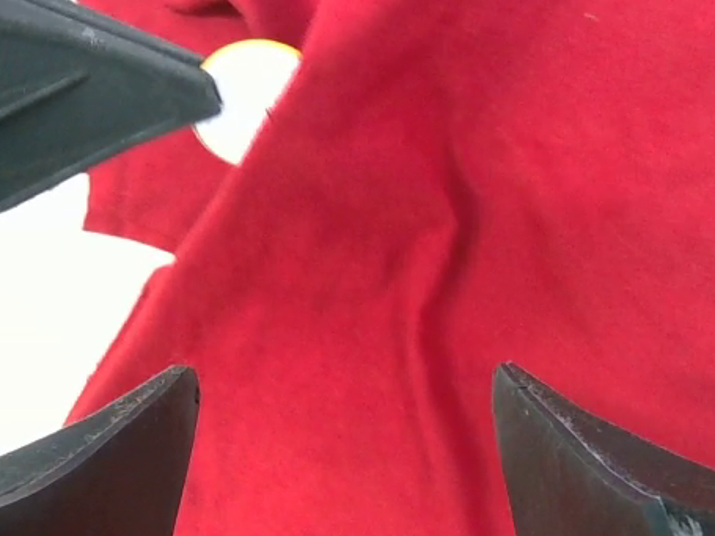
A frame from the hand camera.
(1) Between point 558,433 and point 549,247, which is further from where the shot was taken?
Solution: Point 549,247
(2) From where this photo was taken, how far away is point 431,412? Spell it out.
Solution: Twenty-six centimetres
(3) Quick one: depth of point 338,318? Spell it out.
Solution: Twenty-eight centimetres
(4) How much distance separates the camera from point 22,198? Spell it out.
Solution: Eighteen centimetres
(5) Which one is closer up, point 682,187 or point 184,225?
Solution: Point 682,187
